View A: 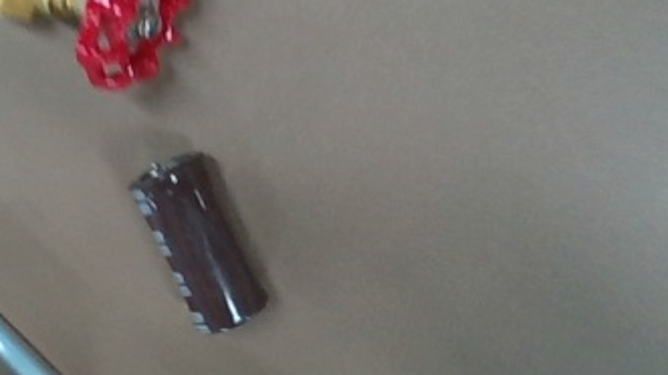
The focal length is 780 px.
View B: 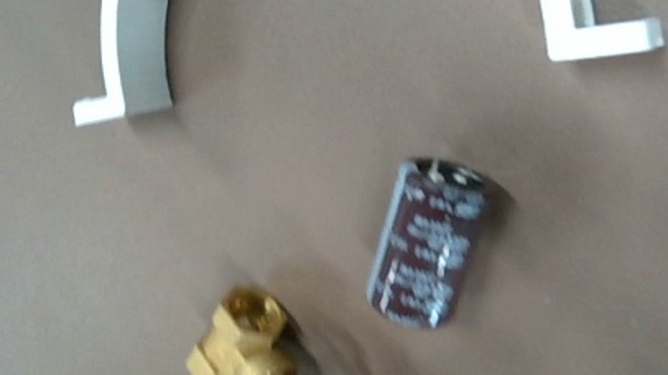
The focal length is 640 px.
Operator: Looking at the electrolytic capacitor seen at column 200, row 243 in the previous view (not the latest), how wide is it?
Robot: approx. 2.8 cm
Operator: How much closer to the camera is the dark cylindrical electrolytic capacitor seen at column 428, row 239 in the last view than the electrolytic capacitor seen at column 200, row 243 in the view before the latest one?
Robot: 9.3 cm
